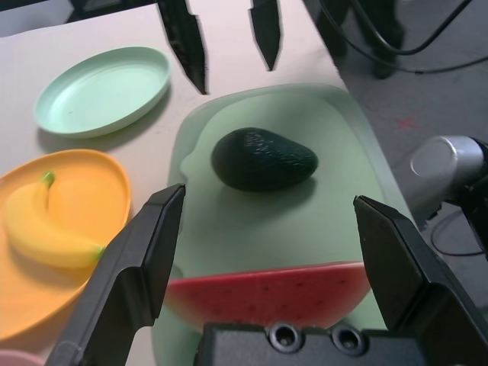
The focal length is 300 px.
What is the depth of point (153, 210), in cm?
9.8
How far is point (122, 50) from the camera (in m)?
0.45
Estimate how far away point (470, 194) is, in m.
0.41
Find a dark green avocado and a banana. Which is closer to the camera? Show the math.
Dark green avocado: at (253, 159), depth ≈ 22.7 cm
Banana: at (33, 232), depth ≈ 27.0 cm
Comparison: 22.7 < 27.0
Answer: dark green avocado
